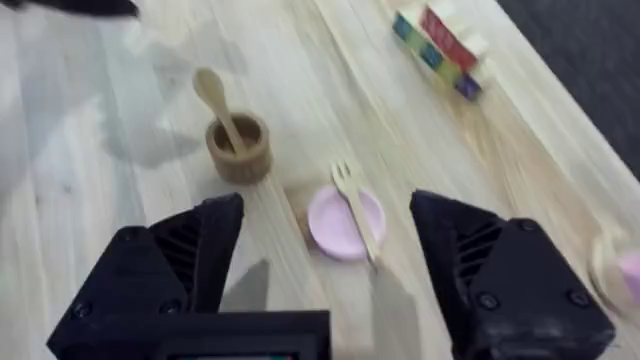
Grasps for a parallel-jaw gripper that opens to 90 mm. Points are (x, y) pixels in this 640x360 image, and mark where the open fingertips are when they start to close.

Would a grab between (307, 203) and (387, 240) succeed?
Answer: Yes

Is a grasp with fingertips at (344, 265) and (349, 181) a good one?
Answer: No

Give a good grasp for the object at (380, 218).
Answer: [[312, 196], [387, 240]]

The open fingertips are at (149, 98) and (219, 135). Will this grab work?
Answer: No

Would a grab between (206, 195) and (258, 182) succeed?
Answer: No

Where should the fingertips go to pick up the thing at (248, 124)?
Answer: [[208, 169], [264, 113]]

